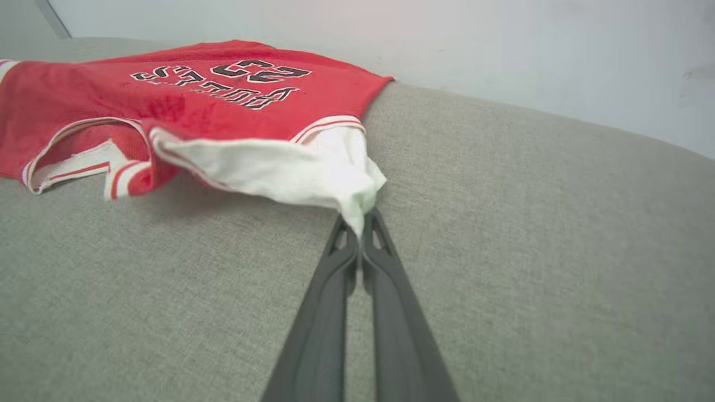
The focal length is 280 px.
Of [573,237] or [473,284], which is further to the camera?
[573,237]

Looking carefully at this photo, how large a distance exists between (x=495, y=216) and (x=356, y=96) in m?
0.182

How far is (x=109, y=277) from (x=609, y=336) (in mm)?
286

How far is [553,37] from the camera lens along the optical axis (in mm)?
388

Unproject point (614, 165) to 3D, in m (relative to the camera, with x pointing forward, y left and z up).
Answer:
(0.234, -0.232, 0.028)

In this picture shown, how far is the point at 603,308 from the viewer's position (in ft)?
0.488

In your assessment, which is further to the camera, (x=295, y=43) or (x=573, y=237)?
(x=295, y=43)

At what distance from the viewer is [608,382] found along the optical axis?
0.126 meters

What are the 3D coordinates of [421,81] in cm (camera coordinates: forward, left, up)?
(50.6, -12.4, 21.6)

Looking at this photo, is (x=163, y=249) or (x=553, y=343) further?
(x=163, y=249)

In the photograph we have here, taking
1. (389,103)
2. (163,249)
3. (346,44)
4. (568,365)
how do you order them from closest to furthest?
1. (568,365)
2. (163,249)
3. (389,103)
4. (346,44)

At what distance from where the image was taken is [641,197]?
0.680 feet

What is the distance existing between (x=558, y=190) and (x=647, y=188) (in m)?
0.087

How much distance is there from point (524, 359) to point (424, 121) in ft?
0.674

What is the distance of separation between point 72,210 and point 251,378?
181 mm

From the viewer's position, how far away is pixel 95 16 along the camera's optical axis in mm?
690

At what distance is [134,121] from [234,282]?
0.568 feet

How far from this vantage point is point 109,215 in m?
0.185

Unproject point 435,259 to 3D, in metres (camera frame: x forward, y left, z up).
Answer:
(0.166, -0.049, -0.038)

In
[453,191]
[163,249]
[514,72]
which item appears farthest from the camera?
[514,72]

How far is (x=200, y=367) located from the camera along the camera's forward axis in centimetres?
13.0

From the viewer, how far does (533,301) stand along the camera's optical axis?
5.93 inches

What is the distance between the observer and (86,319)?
0.469ft
